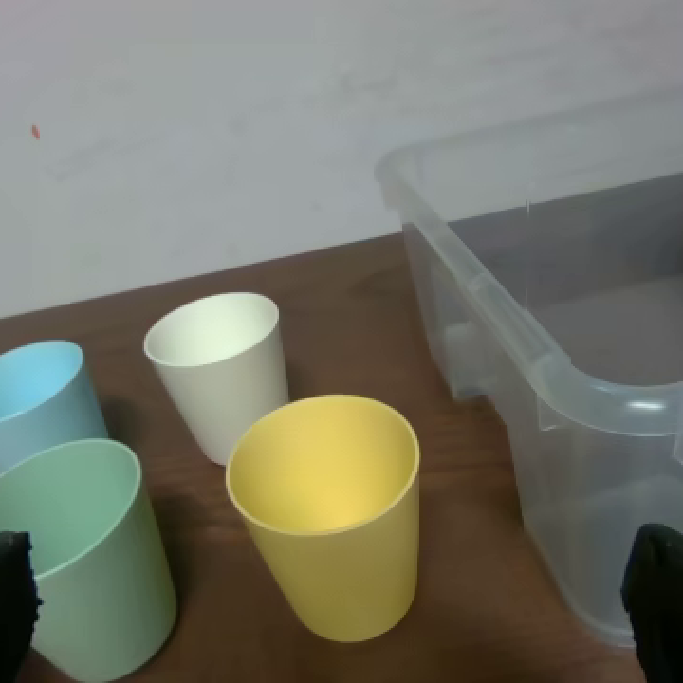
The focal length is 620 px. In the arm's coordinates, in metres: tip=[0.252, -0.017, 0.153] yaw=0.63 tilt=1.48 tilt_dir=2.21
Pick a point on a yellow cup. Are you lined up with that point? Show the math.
Yellow cup: pixel (323, 463)
Where the gripper would land if lowered straight down: below the image
Error right in the image ≈ -0.016 m
Error up in the image ≈ 0.149 m
Image right, in the arm's axes = (cos(yaw), sin(yaw)) = (cos(0.63), sin(0.63)) = (0.808, 0.589)
Image up, in the arm's axes = (-sin(yaw), cos(yaw)) = (-0.589, 0.808)
Move = error right × image right + error up × image up = -0.016 × (0.808, 0.589) + 0.149 × (-0.589, 0.808) = (-0.101, 0.111) m
Goal = tip + move = (0.252, -0.017) + (-0.101, 0.111) = (0.151, 0.094) m
Distance to move = √((-0.101)² + 0.111²) = 0.150 m
Lined up (within 0.02 m)? 0.150 ≥ 0.02, so no
